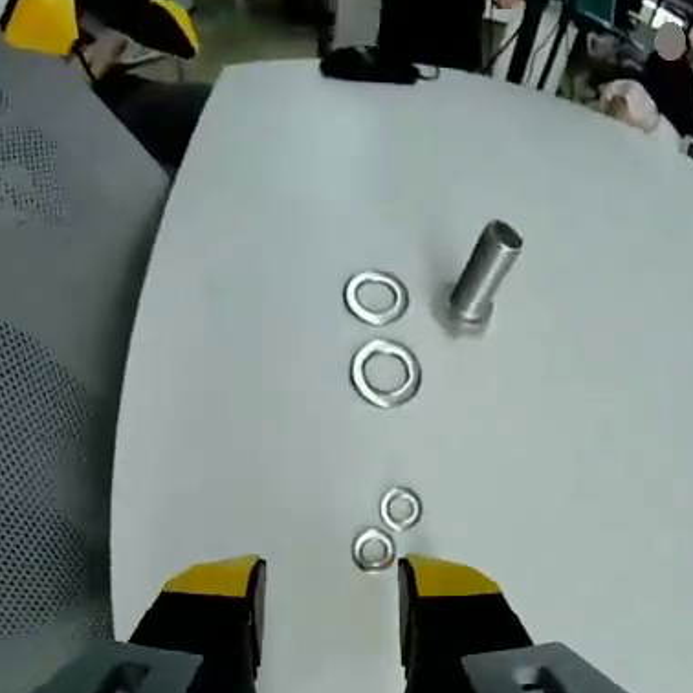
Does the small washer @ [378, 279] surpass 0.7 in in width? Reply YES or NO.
YES.
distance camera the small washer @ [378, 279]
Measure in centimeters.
Roughly 21 cm.
